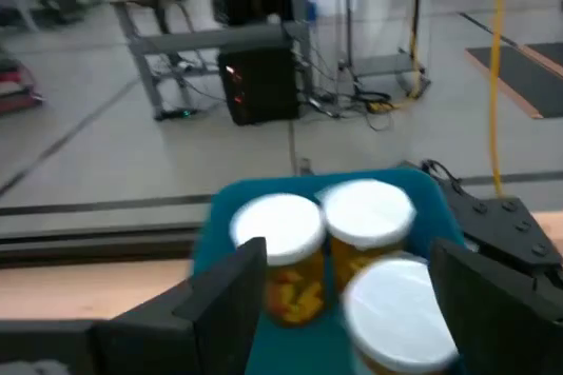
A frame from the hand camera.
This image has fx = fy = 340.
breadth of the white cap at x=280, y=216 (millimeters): 44
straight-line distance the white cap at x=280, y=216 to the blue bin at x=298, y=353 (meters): 0.075
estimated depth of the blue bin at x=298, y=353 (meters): 0.181
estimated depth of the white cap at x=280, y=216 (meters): 0.171
